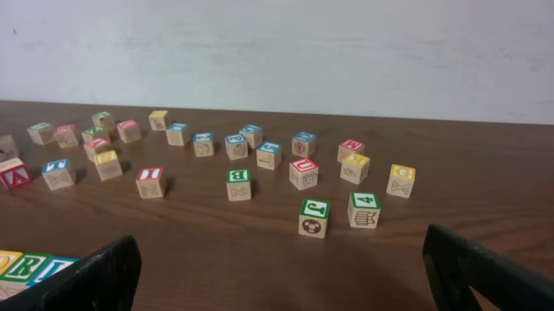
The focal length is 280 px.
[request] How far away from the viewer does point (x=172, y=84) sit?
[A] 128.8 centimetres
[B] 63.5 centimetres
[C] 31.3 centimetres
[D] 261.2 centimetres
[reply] B
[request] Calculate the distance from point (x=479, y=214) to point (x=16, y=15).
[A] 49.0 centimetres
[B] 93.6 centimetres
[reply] B
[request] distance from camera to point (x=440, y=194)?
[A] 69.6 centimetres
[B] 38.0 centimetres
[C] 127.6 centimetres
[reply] B
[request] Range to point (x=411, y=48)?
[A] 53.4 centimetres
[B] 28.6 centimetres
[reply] A
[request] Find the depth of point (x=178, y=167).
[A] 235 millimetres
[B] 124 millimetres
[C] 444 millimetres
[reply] C
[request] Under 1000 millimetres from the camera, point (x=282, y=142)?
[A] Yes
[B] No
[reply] A
